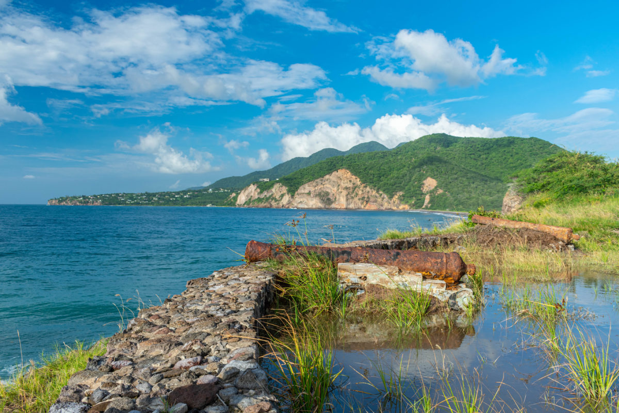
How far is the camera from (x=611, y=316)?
15.6ft

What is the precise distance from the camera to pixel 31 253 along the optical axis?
19.7m

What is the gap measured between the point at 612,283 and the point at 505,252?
2876 millimetres

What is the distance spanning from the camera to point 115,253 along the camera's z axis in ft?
64.3

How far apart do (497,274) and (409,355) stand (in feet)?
17.5

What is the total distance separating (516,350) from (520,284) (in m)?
3.54

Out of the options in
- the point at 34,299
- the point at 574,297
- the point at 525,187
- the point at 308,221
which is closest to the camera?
the point at 574,297

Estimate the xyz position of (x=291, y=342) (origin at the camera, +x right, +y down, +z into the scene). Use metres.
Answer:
(-0.21, 1.60, 3.92)

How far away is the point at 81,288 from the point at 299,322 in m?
9.91

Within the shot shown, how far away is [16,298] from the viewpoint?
400 inches

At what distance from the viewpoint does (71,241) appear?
26.0 meters

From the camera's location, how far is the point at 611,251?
360 inches

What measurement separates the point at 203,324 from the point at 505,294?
526 cm

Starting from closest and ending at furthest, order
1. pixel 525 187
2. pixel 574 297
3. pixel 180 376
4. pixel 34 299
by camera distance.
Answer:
pixel 180 376
pixel 574 297
pixel 34 299
pixel 525 187

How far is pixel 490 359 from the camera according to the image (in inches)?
139

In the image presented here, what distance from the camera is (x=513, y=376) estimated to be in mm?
3113

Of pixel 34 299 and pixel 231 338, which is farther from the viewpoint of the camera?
pixel 34 299

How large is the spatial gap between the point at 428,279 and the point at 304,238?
14705 mm

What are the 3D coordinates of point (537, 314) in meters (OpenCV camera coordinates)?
(3.25, 1.54, 4.78)

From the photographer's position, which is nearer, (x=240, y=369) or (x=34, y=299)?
(x=240, y=369)

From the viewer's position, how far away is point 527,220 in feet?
46.9

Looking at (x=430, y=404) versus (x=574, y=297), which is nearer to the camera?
(x=430, y=404)

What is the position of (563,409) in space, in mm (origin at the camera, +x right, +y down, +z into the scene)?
(1974, 1577, 2598)
